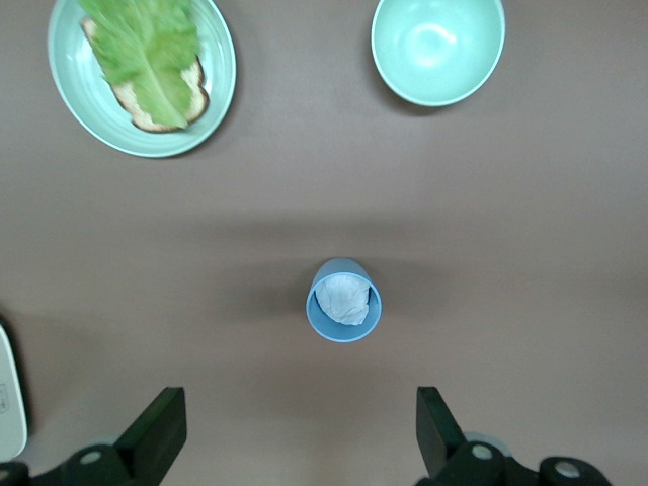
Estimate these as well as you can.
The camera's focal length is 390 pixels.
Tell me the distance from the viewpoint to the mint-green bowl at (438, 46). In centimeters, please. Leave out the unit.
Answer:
43
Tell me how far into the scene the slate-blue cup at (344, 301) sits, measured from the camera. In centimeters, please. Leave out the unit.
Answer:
46
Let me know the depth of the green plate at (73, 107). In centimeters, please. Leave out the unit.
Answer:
43
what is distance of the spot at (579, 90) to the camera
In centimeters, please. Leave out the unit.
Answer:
46
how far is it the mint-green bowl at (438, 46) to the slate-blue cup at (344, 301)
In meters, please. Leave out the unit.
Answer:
0.31
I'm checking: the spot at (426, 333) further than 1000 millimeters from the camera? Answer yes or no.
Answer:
no
